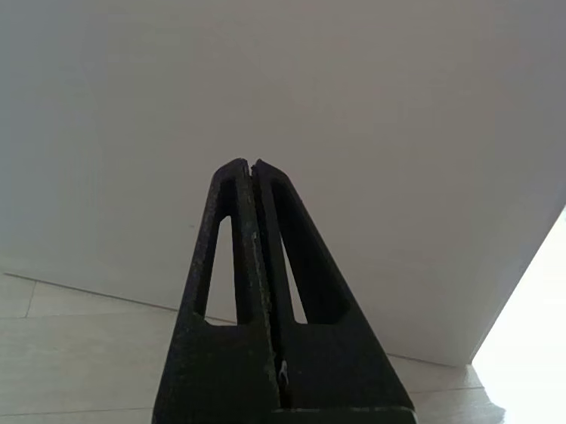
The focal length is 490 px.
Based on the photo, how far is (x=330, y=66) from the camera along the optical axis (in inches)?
23.19

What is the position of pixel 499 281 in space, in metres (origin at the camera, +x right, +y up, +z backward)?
(0.310, -0.100, -0.774)

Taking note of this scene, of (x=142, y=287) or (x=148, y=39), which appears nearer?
(x=148, y=39)

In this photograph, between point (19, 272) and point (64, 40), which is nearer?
point (64, 40)

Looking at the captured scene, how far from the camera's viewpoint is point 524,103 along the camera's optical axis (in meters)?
0.589

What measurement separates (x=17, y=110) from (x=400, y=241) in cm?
60.5

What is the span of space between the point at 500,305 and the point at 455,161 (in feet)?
0.925

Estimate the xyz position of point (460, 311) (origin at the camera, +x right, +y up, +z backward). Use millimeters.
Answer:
(275, -158, -833)

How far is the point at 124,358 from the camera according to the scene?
88.0 centimetres

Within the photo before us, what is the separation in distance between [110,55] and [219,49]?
149mm

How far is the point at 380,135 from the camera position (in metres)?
0.640

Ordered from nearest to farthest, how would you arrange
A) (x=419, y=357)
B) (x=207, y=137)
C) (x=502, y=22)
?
(x=502, y=22)
(x=207, y=137)
(x=419, y=357)

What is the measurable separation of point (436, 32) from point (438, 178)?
0.196 meters

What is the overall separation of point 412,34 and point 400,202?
0.777 ft

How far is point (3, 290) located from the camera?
37.61 inches

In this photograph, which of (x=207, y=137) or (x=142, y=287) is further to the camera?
(x=142, y=287)

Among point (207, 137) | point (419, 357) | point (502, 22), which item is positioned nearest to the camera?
point (502, 22)

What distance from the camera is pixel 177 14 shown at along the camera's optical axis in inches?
22.36

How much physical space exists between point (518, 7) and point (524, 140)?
0.161 m

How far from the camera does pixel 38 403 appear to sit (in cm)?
80.1

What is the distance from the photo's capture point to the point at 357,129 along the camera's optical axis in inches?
25.20

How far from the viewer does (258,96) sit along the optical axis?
24.68 inches

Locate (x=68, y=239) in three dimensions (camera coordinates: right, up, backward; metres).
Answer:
(-0.403, -0.053, -0.878)
